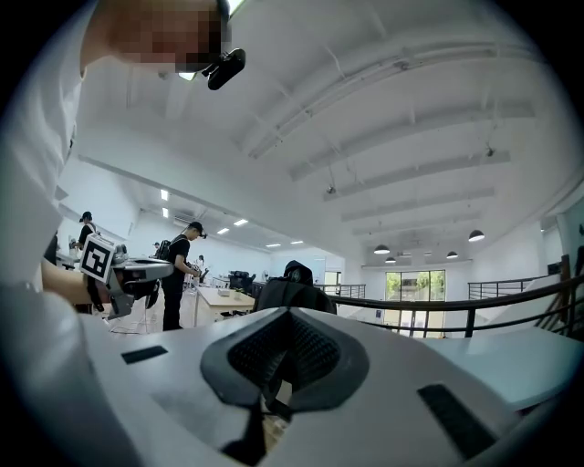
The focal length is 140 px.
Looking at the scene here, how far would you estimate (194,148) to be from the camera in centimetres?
170.8

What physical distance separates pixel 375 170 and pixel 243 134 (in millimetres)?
2867

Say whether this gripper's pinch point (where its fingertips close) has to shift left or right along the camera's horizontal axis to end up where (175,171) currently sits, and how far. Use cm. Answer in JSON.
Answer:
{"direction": "left", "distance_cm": 168.0}

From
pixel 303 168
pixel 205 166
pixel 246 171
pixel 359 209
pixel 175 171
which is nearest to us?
pixel 175 171

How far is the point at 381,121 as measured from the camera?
5.250ft

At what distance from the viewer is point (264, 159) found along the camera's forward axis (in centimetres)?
273.2

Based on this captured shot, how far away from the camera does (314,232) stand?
13.174ft

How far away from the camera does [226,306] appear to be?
1.485 metres

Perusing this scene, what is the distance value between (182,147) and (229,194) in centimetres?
110.0

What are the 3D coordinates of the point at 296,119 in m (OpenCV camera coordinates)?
(0.062, -1.802, 1.723)

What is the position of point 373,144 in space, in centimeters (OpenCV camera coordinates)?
(144.4, -166.5, 196.4)

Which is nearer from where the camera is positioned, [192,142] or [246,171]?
[192,142]

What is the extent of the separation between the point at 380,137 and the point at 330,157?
102.5 centimetres

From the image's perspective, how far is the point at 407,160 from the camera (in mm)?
2216

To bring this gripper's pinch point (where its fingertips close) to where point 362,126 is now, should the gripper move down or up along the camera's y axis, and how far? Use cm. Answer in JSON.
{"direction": "up", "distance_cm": 191.2}

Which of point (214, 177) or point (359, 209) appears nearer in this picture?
point (214, 177)

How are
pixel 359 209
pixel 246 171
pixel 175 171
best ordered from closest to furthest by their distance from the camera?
pixel 175 171 → pixel 246 171 → pixel 359 209

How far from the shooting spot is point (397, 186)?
3.020 m

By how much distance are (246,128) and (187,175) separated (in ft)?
4.040

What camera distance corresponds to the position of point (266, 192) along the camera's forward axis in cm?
278.0

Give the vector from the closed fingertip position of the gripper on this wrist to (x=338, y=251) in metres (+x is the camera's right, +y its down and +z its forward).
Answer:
(1.727, 0.426, 4.906)

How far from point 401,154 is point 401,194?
1.549 metres

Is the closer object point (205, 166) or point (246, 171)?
point (205, 166)

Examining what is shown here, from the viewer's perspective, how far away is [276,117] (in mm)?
1645

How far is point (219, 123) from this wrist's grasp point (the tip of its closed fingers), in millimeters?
2863

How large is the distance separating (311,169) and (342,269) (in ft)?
15.097

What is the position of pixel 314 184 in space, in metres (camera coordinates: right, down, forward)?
(0.599, -1.446, 3.548)
